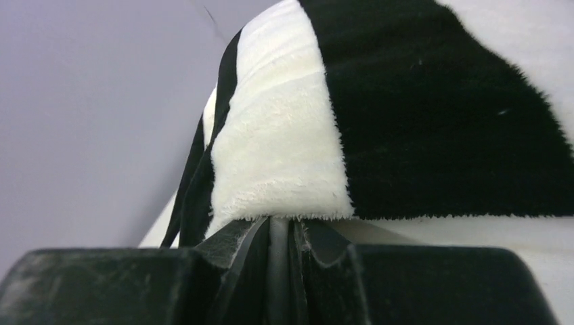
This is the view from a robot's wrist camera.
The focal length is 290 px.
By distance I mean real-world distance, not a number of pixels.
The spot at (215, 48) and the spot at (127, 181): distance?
Looks like 13.8 inches.
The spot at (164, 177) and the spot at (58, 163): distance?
Looks like 7.7 inches.
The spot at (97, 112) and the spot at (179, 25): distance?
Looks like 9.4 inches.
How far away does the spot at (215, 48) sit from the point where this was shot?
Its depth is about 26.5 inches.
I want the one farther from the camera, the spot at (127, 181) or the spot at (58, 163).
The spot at (127, 181) sits farther back.
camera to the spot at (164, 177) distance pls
26.3 inches, roughly.
